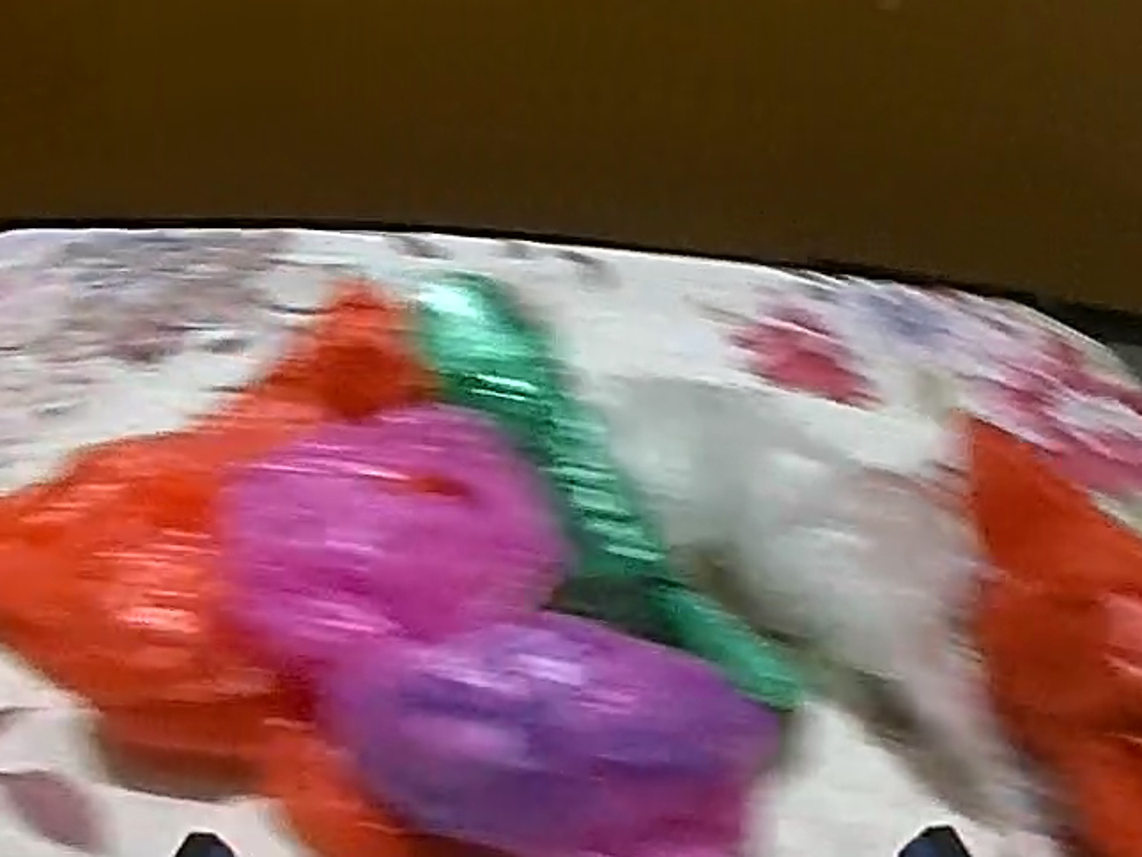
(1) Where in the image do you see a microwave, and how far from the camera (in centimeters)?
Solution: No microwave in view, so I can't say.
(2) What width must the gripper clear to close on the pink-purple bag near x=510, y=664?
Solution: I'd estimate 4 cm.
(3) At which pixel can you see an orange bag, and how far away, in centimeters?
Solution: x=121, y=576, 21 cm
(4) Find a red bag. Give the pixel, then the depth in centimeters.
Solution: x=1095, y=629, 21 cm
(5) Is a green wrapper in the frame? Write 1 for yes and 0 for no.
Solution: 1
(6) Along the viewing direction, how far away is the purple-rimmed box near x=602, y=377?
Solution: I don't see any purple-rimmed box in this image.
